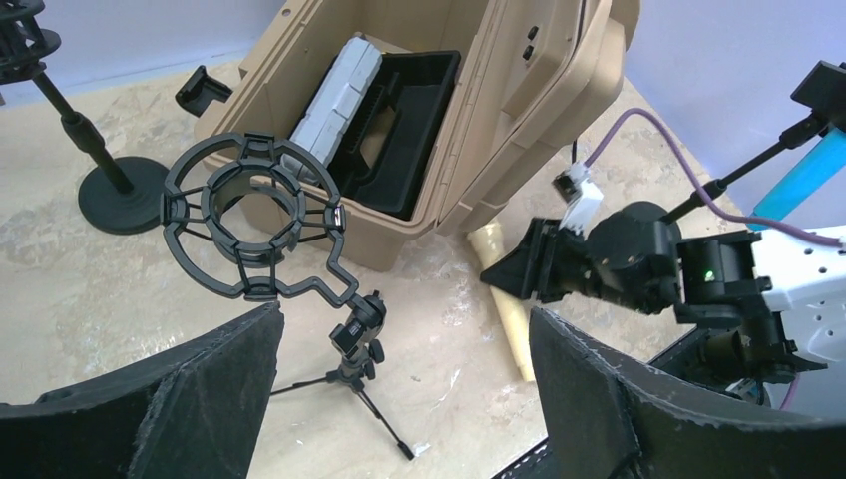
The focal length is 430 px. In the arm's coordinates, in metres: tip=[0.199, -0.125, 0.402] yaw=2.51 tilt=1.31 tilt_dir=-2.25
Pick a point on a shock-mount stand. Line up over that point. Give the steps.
Shock-mount stand: at (256, 174)
Spot straight below the gripper: (356, 415)
Error right in the picture ≈ -0.076 m
Error up in the picture ≈ 0.098 m
Picture right, in the arm's axes = (cos(yaw), sin(yaw)) = (cos(2.51), sin(2.51)) = (-0.807, 0.590)
Picture up, in the arm's axes = (-sin(yaw), cos(yaw)) = (-0.590, -0.807)
Move = error right × picture right + error up × picture up = -0.076 × (-0.807, 0.590) + 0.098 × (-0.590, -0.807) = (0.004, -0.124) m
New position = tip + move = (0.199, -0.125) + (0.004, -0.124) = (0.203, -0.249) m
Distance to move = √(0.004² + (-0.124)²) = 0.124 m
Lined up before the move (within 0.02 m)? 0.124 ≥ 0.02, so no
